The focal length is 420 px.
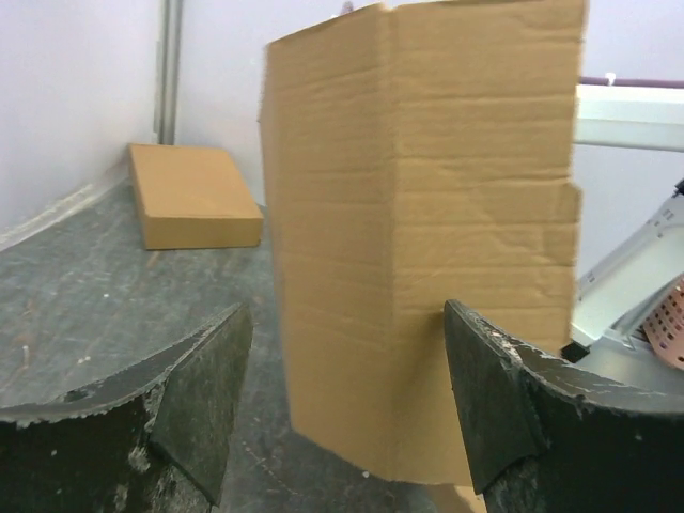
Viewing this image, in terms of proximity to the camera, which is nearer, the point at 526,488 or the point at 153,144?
the point at 526,488

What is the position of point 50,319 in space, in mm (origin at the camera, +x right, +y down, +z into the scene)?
(-357, 76, 495)

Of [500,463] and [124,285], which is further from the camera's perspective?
[124,285]

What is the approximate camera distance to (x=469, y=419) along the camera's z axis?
114 millimetres

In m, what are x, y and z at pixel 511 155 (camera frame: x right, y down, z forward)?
(0.057, -0.035, 0.146)

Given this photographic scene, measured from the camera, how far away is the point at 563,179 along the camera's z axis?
146mm

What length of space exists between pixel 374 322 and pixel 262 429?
350mm

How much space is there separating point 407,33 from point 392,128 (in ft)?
0.106

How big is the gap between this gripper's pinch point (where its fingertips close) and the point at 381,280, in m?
0.023

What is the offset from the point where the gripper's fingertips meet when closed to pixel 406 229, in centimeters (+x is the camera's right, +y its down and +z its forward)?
(2.4, -2.9, 0.8)

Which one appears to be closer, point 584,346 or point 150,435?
point 150,435

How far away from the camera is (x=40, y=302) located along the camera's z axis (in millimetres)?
510

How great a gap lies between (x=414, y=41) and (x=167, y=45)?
2.573ft

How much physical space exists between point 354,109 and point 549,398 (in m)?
0.129

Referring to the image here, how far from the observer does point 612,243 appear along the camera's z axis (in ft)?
2.553

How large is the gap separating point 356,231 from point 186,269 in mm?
528

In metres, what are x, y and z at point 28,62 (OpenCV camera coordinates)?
(-0.403, -0.243, 0.520)

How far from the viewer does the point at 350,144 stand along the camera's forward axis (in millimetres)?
168

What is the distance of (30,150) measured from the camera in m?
0.569

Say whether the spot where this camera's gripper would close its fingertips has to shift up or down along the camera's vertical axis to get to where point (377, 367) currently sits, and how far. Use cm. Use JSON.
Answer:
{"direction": "down", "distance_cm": 2.7}

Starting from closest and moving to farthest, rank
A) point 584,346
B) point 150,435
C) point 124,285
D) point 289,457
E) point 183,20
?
point 150,435 → point 289,457 → point 584,346 → point 124,285 → point 183,20

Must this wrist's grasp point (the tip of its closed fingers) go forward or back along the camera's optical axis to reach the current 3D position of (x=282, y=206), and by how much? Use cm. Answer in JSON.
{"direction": "forward", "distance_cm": 4.9}

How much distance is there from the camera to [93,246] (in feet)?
2.024

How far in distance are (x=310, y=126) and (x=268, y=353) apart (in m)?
0.423

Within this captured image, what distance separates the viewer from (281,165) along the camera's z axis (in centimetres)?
19.6

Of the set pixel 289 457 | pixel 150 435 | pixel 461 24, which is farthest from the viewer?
pixel 289 457

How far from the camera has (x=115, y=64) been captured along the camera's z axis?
0.672m
